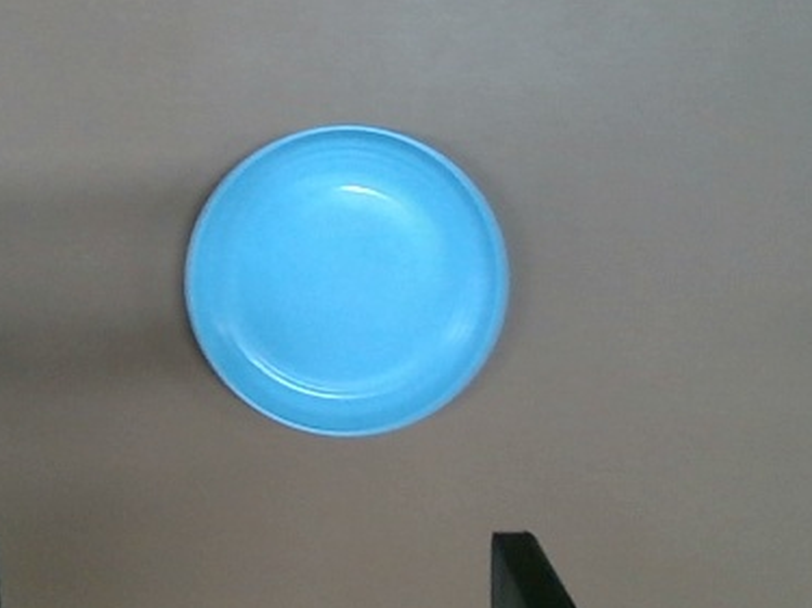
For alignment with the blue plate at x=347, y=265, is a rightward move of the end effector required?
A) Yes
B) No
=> A) Yes
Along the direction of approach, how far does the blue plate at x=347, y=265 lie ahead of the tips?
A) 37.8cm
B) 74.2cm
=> A) 37.8cm
